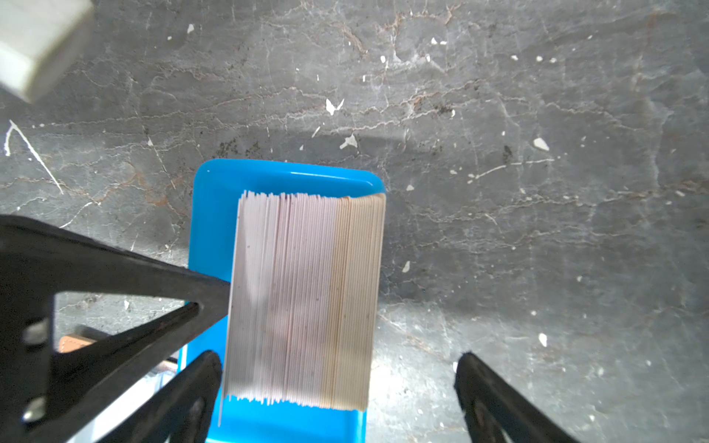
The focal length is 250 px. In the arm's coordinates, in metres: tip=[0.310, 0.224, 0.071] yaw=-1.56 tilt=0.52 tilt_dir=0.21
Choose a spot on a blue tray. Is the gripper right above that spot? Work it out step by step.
Blue tray: pixel (252, 422)
Where the gripper would land: (346, 350)
Offset right in the image ≈ -0.050 m
Offset up in the image ≈ -0.045 m
Image right, in the arm's axes = (cos(yaw), sin(yaw)) = (cos(-1.56), sin(-1.56)) = (0.011, -1.000)
Image up, in the arm's axes = (-sin(yaw), cos(yaw)) = (1.000, 0.011)
Move = offset right × image right + offset up × image up = -0.050 × (0.011, -1.000) + (-0.045) × (1.000, 0.011) = (-0.046, 0.050) m
Target = tip + move = (0.310, 0.224) + (-0.046, 0.050) = (0.264, 0.274) m
Length of the move = √((-0.046)² + 0.050²) = 0.068 m
Lined up (within 0.02 m)? 0.068 ≥ 0.02, so no
